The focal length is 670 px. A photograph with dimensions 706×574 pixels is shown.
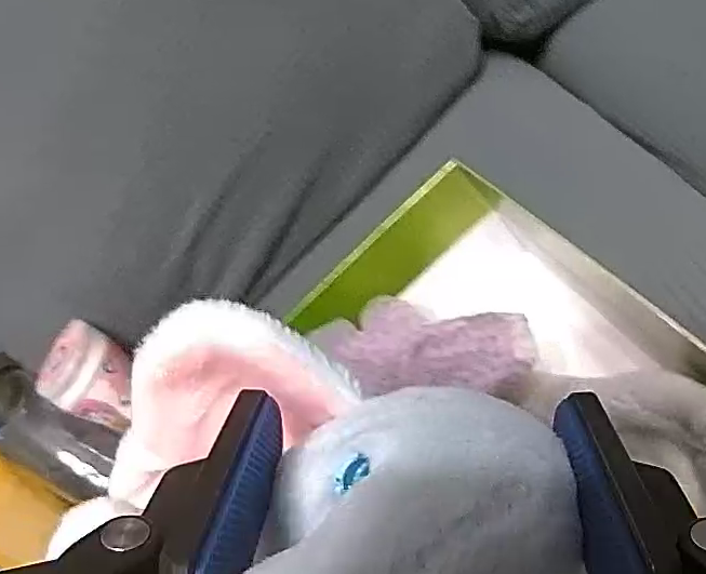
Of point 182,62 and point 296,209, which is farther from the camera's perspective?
point 296,209

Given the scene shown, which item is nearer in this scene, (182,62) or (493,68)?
(182,62)

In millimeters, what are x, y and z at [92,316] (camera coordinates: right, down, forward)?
(-196, 24, 475)

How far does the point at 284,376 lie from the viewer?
0.443 feet

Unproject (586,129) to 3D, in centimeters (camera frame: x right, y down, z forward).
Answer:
(14.1, -9.5, 38.1)

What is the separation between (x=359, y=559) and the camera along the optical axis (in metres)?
0.081

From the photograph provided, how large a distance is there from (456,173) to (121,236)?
0.875ft

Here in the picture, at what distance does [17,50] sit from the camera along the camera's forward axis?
16.33 inches

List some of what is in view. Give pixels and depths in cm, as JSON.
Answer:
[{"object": "box", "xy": [400, 232], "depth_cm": 30.2}, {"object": "metal bottle", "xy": [32, 427], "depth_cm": 46.2}]

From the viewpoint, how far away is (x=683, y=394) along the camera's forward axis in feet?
0.581

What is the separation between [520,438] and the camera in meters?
0.098

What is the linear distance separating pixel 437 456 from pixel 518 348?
0.424 feet

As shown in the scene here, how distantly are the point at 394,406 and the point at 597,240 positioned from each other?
255 millimetres

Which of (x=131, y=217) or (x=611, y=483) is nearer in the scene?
(x=611, y=483)

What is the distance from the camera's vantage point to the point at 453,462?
0.093 m

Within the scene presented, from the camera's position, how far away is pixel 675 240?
294 mm

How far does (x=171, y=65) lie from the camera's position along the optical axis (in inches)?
16.50

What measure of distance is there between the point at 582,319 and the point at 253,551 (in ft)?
0.711
